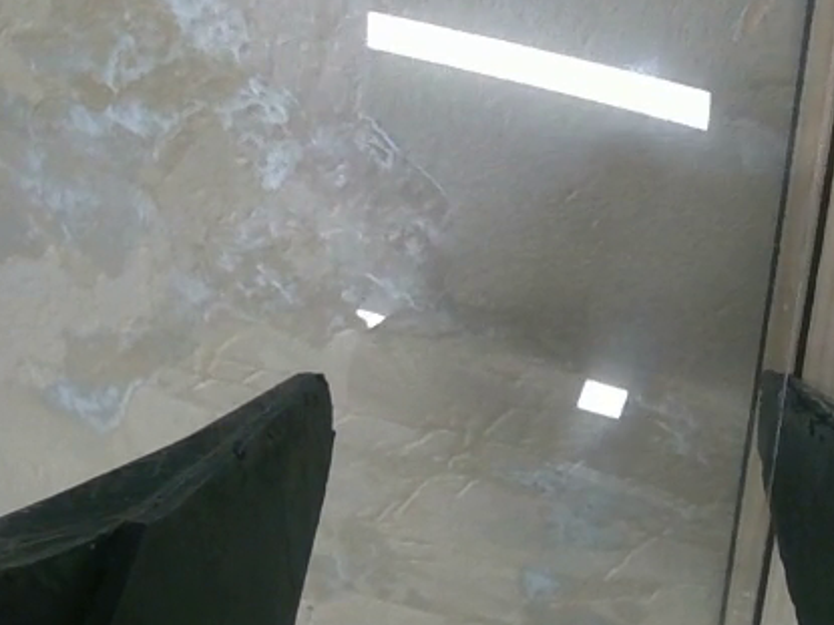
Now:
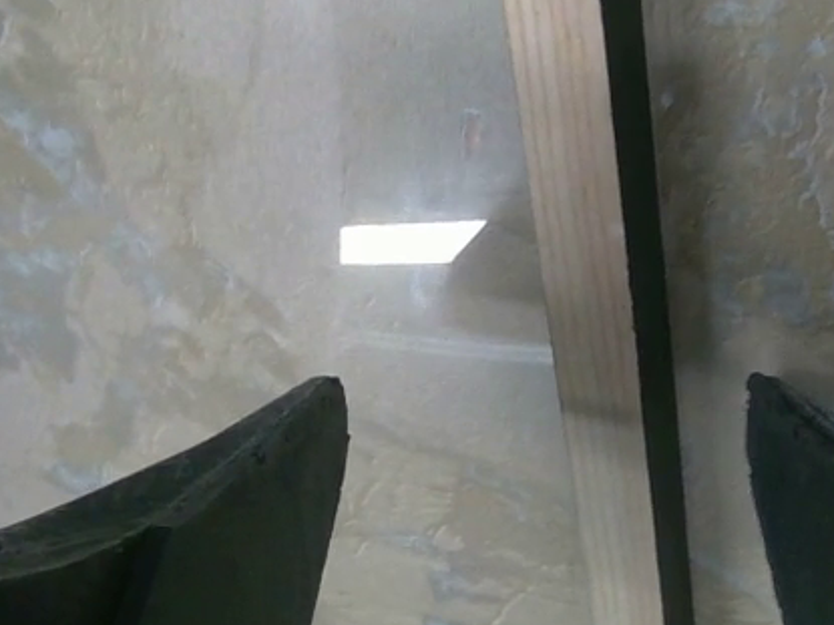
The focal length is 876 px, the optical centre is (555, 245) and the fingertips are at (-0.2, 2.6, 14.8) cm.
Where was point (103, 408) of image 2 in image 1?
[153, 311]
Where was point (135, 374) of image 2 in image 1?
[215, 270]
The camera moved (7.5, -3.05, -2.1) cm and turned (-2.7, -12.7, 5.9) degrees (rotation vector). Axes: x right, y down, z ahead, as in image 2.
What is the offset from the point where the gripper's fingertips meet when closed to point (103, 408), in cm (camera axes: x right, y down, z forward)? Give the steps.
Same point in image 1: (153, 311)
Lens distortion: small
With the camera's turn undone = (153, 311) rotated by (2.7, 12.7, -5.9) degrees = (376, 295)
Parallax in x = 376 - 103 = 273 px
Pixels from centre = 376 - 555 = -179 px
Depth = (focal length * move right - pixels from centre * move ahead) / parallax = (876 * 7.5 - (-179) * (-2.1)) / 273 = (6570 - 375.9) / 273 = 6194.1 / 273 = 22.7 cm
Right of the camera = (x - centre x) * depth / focal length = (103 - 555) * 22.7 / 876 = -11.7 cm
Down from the camera = (y - centre y) * depth / focal length = (408 - 245) * 22.7 / 876 = 4.2 cm
Offset = (right, down, depth) - fingertips = (-11.7, 4.2, 22.7) - (-0.2, 2.6, 14.8) = (-11.5, 1.6, 7.9) cm
Between the fingers? no
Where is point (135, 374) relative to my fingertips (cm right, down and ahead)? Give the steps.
Same point in image 1: (215, 270)
Lens distortion: small
With the camera's turn undone = (215, 270) rotated by (2.7, 12.7, -5.9) degrees = (426, 252)
Parallax in x = 426 - 135 = 291 px
Pixels from centre = 426 - 555 = -129 px
Depth = (focal length * move right - pixels from centre * move ahead) / parallax = (876 * 7.5 - (-129) * (-2.1)) / 291 = (6570 - 270.9) / 291 = 6299.1 / 291 = 21.6 cm
Right of the camera = (x - centre x) * depth / focal length = (135 - 555) * 21.6 / 876 = -10.4 cm
Down from the camera = (y - centre y) * depth / focal length = (374 - 245) * 21.6 / 876 = 3.2 cm
Offset = (right, down, depth) - fingertips = (-10.4, 3.2, 21.6) - (-0.2, 2.6, 14.8) = (-10.2, 0.6, 6.8) cm
Between the fingers? no
